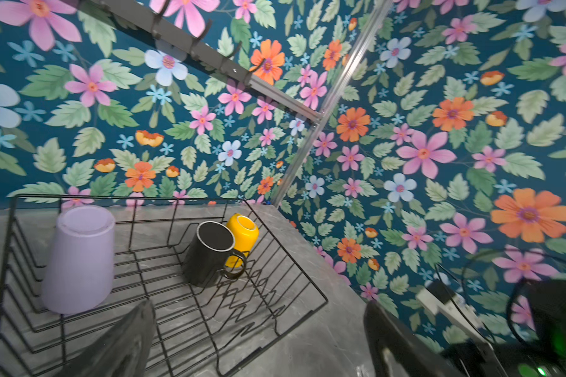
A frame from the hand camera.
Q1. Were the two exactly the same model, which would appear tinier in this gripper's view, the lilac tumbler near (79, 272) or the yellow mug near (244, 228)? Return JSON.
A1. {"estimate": "the yellow mug"}

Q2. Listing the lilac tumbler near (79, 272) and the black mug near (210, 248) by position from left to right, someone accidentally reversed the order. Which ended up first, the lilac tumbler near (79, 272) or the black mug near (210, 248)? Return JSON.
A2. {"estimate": "the black mug"}

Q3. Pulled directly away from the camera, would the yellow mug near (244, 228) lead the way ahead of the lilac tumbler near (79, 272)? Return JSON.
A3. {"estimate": "yes"}

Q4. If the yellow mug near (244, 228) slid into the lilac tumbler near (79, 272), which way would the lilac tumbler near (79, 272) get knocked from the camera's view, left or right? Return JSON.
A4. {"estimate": "left"}

